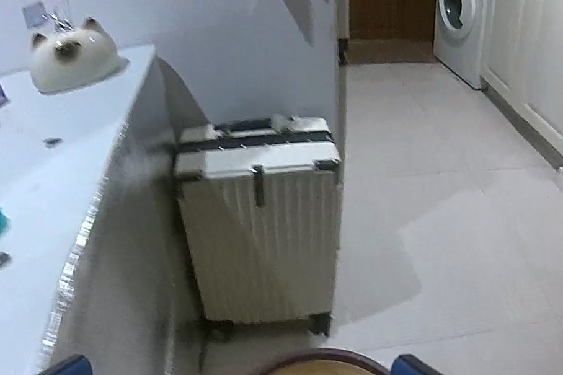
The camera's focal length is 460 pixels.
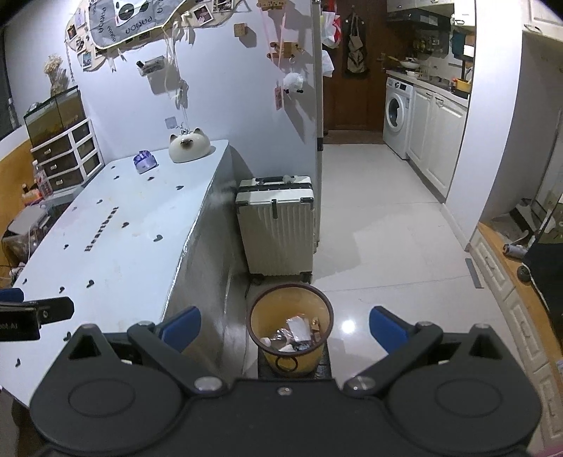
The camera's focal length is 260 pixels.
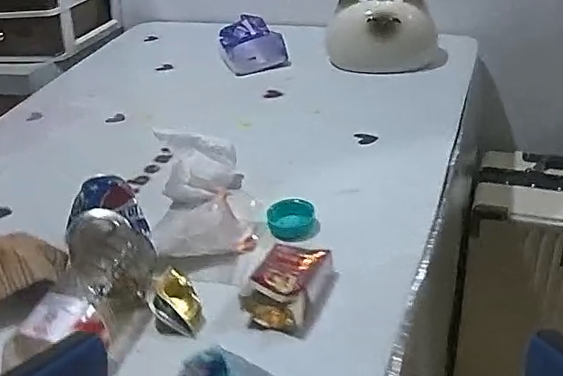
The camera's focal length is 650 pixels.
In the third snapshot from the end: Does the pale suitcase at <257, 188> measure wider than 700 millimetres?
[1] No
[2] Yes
1
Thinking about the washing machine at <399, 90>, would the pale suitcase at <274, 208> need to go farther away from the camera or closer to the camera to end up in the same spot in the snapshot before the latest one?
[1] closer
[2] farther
2
